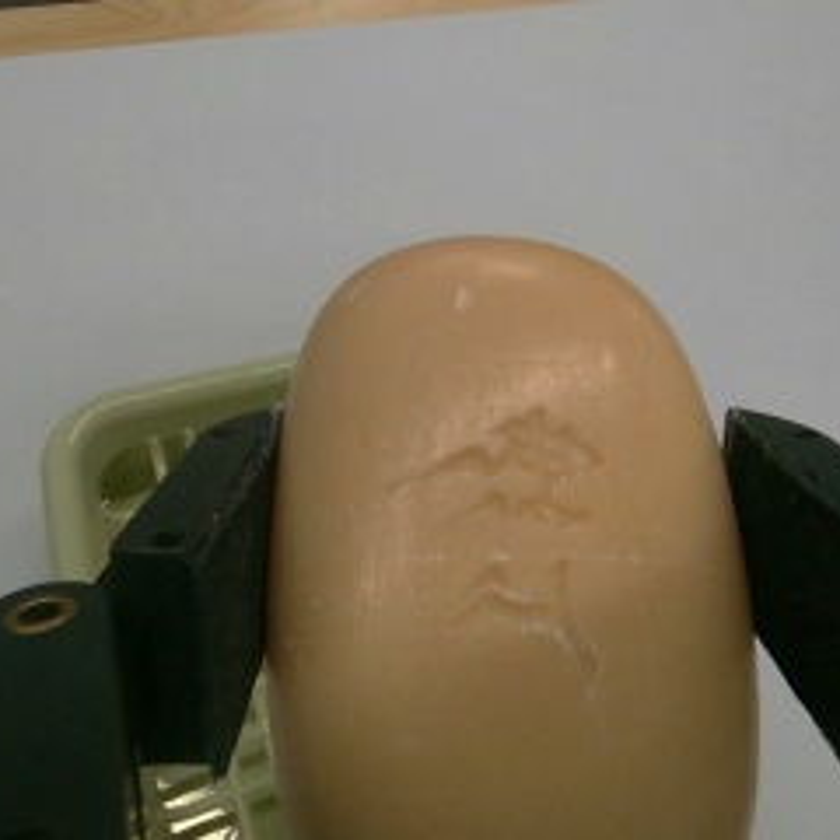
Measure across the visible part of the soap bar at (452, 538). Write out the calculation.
True size: about 5.2 cm
Endpoints: (274, 538), (736, 538)
Apparent size = 736 - 274 = 462 px
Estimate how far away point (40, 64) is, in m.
0.296
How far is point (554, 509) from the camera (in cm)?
7.9
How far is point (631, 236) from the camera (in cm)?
29.1
